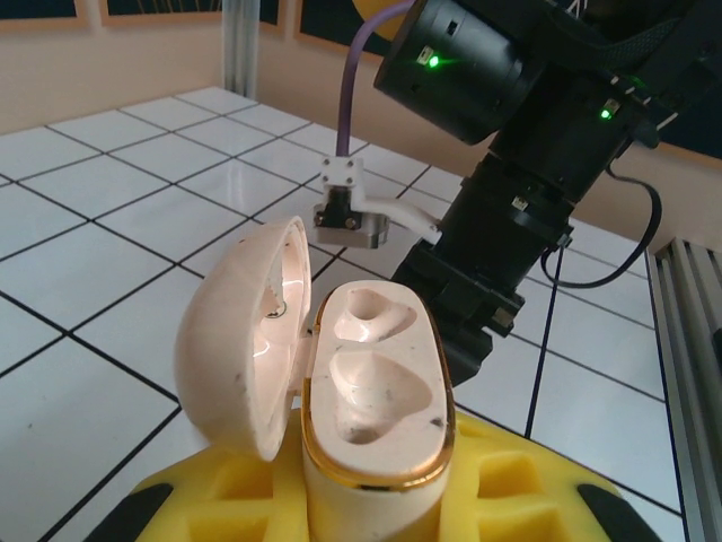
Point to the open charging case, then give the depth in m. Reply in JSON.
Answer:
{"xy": [372, 384], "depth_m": 0.074}

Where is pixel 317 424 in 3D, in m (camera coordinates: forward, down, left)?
(0.062, 0.021, 0.006)

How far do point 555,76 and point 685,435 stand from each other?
285mm

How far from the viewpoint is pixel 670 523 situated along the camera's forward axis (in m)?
0.268

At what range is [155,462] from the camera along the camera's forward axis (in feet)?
0.789

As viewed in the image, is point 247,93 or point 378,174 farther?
point 247,93

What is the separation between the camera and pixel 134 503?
0.059 m

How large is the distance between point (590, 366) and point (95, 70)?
0.648 metres

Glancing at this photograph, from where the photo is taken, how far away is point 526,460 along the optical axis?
0.069 metres

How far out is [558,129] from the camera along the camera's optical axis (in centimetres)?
21.2

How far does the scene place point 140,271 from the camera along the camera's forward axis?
1.173 ft

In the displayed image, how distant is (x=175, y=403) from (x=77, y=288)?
133 mm

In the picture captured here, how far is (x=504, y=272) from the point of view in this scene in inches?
9.22

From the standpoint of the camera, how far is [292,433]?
0.241ft

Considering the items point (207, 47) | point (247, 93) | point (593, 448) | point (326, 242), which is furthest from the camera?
point (247, 93)

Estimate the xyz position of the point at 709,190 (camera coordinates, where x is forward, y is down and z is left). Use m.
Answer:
(0.571, -0.108, -0.453)

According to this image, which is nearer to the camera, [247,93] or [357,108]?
[357,108]

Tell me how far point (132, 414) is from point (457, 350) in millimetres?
191
